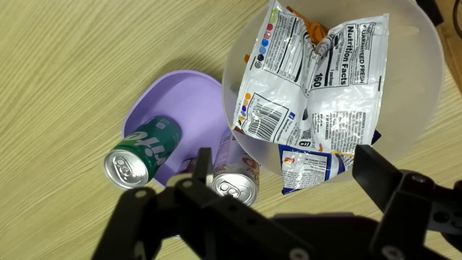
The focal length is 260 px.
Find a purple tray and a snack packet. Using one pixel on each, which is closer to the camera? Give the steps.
Purple tray: at (182, 98), depth ~ 36.4 cm
Snack packet: at (310, 96), depth ~ 22.3 cm
Comparison: 22.3 < 36.4
Closer to the camera: snack packet
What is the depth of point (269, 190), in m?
0.414
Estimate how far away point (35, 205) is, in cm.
50.5
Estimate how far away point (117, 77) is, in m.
0.368
